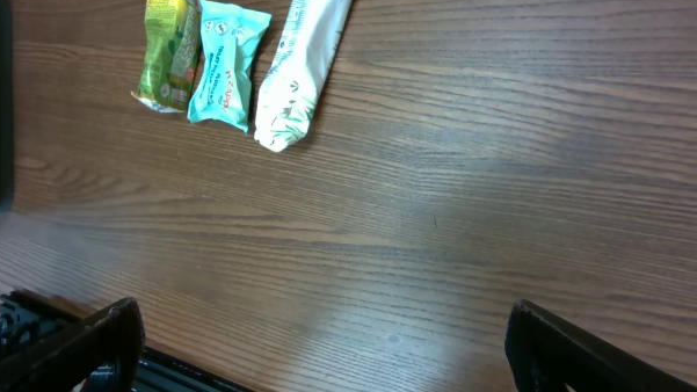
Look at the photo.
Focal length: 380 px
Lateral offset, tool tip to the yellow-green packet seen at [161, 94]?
From here, 0.167 m to the left.
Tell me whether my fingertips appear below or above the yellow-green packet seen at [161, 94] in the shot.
In the shot, the fingertips are below the yellow-green packet seen at [161, 94].
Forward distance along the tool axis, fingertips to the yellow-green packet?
Looks like 0.314 m.
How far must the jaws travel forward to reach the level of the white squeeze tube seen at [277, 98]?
Approx. 0.286 m.
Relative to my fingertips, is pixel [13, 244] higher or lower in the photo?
Pixel [13, 244] is higher in the photo.
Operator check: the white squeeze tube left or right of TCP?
Left, judging by the image.
